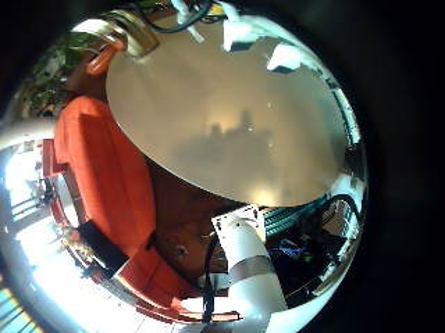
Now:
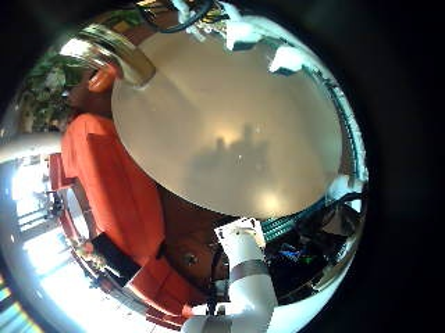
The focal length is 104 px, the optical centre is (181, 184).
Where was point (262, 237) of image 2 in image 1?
[263, 231]
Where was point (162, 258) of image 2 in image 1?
[151, 249]
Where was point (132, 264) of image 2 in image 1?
[120, 254]
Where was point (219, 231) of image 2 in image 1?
[216, 221]
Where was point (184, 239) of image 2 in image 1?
[175, 230]
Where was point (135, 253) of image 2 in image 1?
[123, 242]
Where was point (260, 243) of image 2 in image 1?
[261, 237]
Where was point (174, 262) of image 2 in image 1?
[164, 254]
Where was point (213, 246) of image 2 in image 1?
[206, 238]
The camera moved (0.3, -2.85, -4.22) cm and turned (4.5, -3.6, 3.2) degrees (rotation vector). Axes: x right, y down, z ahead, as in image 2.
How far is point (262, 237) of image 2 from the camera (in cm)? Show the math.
Same point in image 1: (263, 231)
Lens distortion: too large to triangulate
Depth ≈ 25.0 cm
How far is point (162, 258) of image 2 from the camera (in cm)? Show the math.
Same point in image 1: (151, 249)
Lens distortion: too large to triangulate
Depth ≈ 114.8 cm
